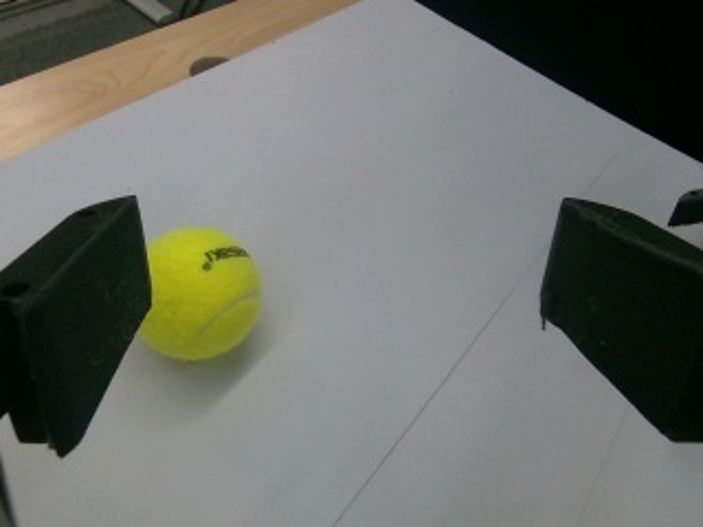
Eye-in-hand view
The ball @ 201,293 lies at roughly 206 mm from the camera.
The range from the camera to the spot at pixel 165,427 is 223 mm.
Straight-line distance, the ball @ 201,293 to the spot at pixel 460,460: 158 mm.
Relative to the camera, the spot at pixel 429,427 sits at a depth of 258 mm.
The spot at pixel 460,460 appears at a camera distance of 252 mm.
The spot at pixel 12,363 appears at a camera distance of 62 mm.
Along the camera's viewing axis, the spot at pixel 209,214 is 302 mm out.
The distance between the camera and the spot at pixel 295,293 comes out to 284 mm.
